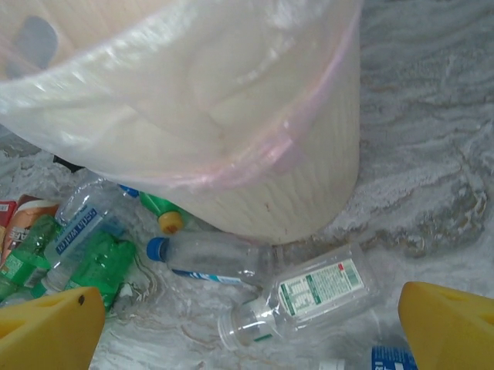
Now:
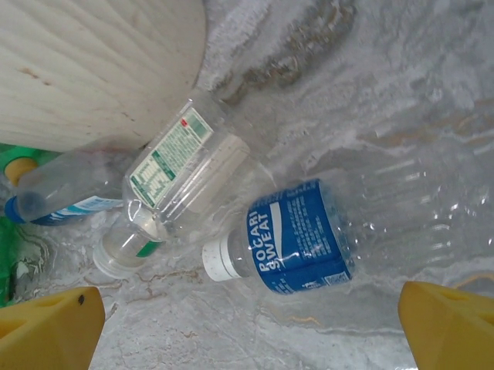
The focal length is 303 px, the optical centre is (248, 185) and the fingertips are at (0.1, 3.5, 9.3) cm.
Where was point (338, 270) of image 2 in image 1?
out of view
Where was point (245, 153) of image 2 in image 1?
[369, 303]
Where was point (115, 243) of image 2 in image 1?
[239, 319]
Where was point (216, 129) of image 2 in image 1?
[367, 285]
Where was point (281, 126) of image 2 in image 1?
[397, 286]
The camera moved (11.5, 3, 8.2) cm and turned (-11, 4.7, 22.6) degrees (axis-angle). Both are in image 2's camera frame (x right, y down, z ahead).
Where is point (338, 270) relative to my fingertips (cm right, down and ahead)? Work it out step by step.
Match in image 1: out of view, so can't triangulate
Estimated depth ≈ 15.6 cm
Right of the camera = (x - centre x) * depth / focal length = (338 - 248) * 15.6 / 303 = 4.6 cm
Down from the camera = (y - centre y) * depth / focal length = (270 - 185) * 15.6 / 303 = 4.4 cm
From the fingertips = (right, down, depth) - fingertips = (4.6, 4.4, 15.6) - (0.1, 3.5, 9.3) = (4.5, 0.9, 6.3) cm
Would closing now pinch that exact spot? no
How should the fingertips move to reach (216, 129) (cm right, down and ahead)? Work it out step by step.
Match in image 1: (367, 285)
Lens distortion: small
Without the rotation = (367, 285) rotated by (11, -4.7, -22.6) degrees = (353, 178)
Disparity in x = 353 - 216 = 137 px
Pixels from centre = 353 - 248 = 105 px
Depth = (focal length * move right - pixels from centre * move ahead) / disparity = (303 * 11.5 - 105 * 8.2) / 137 = (3484.5 - 861) / 137 = 2623.5 / 137 = 19.1 cm
Right of the camera = (x - centre x) * depth / focal length = (216 - 248) * 19.1 / 303 = -2.0 cm
Down from the camera = (y - centre y) * depth / focal length = (129 - 185) * 19.1 / 303 = -3.5 cm
From the fingertips = (right, down, depth) - fingertips = (-2.0, -3.5, 19.1) - (0.1, 3.5, 9.3) = (-2.1, -7.0, 9.8) cm
Would closing now pinch that exact spot? no
